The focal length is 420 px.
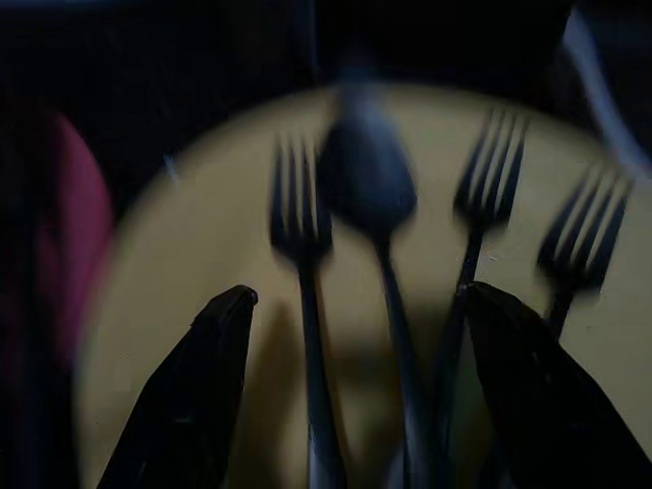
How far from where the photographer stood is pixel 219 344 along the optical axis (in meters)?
0.08

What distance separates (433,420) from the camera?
0.374 ft

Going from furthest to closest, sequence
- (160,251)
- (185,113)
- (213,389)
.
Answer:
(185,113) → (160,251) → (213,389)

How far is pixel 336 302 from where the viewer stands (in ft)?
0.46

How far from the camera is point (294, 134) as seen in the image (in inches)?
6.79

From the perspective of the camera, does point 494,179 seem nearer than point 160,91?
Yes

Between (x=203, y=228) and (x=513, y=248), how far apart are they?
0.12m

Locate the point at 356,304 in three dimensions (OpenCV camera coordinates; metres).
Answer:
(0.009, 0.021, 0.139)

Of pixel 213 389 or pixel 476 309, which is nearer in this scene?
pixel 213 389

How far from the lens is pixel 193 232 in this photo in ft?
0.48

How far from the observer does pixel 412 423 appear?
11.0cm

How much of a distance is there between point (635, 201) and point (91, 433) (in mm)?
195

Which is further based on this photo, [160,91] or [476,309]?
[160,91]

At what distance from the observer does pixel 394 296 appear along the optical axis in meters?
0.14

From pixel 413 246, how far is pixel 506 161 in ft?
0.19

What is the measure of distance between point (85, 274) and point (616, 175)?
0.20 meters

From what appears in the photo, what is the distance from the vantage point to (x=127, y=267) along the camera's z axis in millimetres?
136

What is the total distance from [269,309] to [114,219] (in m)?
0.07

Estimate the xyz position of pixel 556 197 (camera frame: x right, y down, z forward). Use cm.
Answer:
(9.0, -1.8, 16.2)

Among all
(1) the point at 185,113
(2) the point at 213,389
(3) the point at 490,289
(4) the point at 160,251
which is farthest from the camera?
(1) the point at 185,113

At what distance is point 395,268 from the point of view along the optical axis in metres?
0.15

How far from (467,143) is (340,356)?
10.7 centimetres

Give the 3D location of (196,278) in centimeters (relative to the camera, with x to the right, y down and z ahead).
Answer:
(-4.4, 1.2, 13.7)
